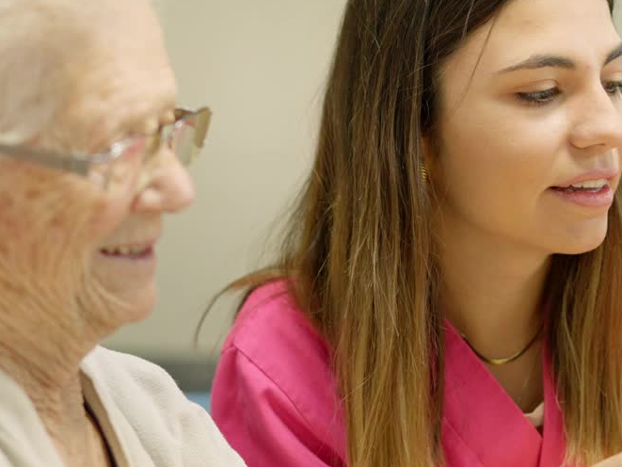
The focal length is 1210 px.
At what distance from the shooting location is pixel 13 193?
0.93 metres

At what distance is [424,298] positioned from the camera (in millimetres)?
1536

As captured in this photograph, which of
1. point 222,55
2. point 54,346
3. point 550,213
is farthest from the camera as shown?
point 222,55

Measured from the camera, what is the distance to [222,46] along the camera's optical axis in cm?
357

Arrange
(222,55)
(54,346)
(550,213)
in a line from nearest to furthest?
(54,346) → (550,213) → (222,55)

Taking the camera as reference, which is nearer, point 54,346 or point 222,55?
point 54,346

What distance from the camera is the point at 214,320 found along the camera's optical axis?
3.79 m

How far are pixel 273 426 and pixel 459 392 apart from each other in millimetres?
255

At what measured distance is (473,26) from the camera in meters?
1.45

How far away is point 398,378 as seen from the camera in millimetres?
1500

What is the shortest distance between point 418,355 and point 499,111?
0.32m

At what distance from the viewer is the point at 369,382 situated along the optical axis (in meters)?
1.50

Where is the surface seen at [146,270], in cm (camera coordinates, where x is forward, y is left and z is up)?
(103, 14, -3)

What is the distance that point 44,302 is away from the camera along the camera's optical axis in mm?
988

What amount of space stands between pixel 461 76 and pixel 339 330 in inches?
14.0

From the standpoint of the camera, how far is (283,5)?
3.52 m

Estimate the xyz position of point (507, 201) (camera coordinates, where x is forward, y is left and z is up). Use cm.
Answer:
(145, -23, 4)

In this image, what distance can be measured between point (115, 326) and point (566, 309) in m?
0.78

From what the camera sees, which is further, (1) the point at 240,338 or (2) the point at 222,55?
(2) the point at 222,55

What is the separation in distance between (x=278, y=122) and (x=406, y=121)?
6.93 feet

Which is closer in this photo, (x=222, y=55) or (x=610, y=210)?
(x=610, y=210)

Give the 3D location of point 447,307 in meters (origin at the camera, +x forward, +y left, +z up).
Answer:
(1.63, -0.18, -0.10)

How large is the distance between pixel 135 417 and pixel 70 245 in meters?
0.29
